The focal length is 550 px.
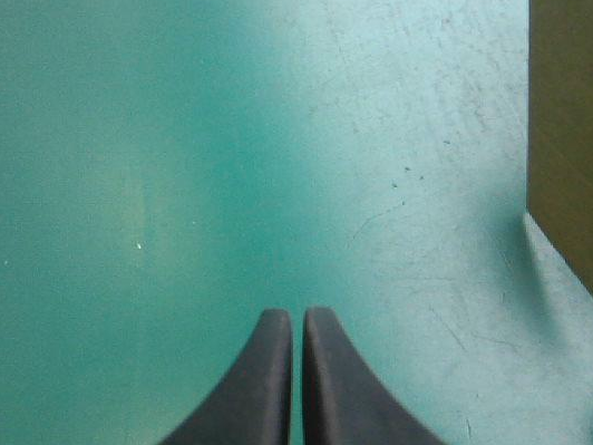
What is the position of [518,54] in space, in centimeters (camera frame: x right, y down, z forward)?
(14.9, -11.3, 37.0)

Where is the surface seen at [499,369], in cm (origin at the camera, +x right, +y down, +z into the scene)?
(10.8, 7.8, 29.7)

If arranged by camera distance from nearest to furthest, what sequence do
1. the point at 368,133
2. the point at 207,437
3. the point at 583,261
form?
1. the point at 207,437
2. the point at 583,261
3. the point at 368,133

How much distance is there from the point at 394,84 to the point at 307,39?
7.9 centimetres

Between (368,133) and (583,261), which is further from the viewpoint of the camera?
(368,133)

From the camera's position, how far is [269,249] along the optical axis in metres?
0.35

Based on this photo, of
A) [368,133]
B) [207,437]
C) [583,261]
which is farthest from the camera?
[368,133]

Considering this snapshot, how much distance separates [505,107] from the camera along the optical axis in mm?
357

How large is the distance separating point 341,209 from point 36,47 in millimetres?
307

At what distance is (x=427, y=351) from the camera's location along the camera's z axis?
307mm

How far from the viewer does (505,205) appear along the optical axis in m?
0.33

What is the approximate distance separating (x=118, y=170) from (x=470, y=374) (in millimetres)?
271

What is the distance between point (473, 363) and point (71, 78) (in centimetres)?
36.5

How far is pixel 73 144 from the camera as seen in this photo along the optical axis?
417mm

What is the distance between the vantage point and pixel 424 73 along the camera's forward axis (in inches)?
14.96

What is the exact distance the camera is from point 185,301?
1.141 ft

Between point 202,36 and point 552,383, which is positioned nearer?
point 552,383

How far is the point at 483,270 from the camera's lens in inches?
12.56

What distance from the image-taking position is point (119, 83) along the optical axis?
0.43 m

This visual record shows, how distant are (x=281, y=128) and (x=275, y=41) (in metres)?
0.08

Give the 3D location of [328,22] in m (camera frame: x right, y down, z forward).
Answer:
(0.024, -0.152, 0.414)

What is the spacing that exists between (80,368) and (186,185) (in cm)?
13.4
